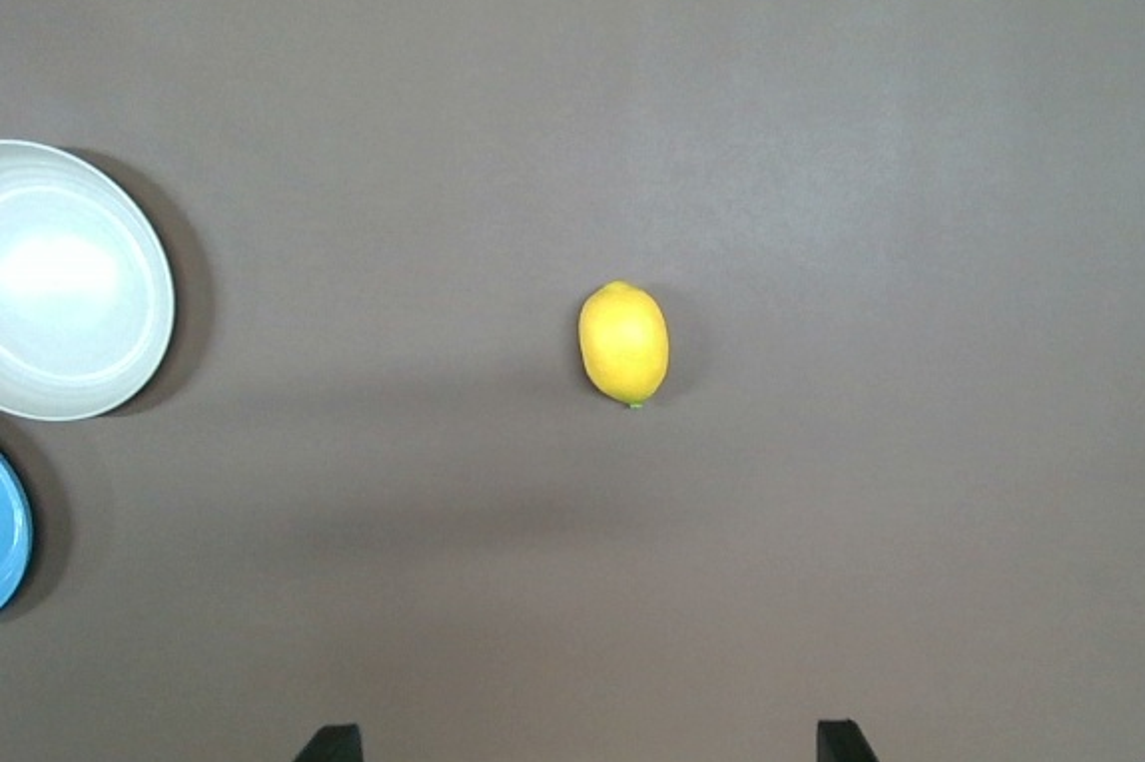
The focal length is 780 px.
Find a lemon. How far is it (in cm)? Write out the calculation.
Location: (623, 320)
Edge pixels: (623, 282), (623, 401)
Apparent span = 401 − 282 = 119 px
Actual span ≈ 8.4 cm
Depth = focal length × actual span / apparent span = 780 × 8.4 / 119 = 55.1 cm
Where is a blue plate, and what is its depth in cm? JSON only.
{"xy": [14, 509], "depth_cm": 58.4}
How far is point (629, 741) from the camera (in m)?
0.640
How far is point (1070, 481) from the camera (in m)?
0.603
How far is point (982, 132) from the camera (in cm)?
54.7
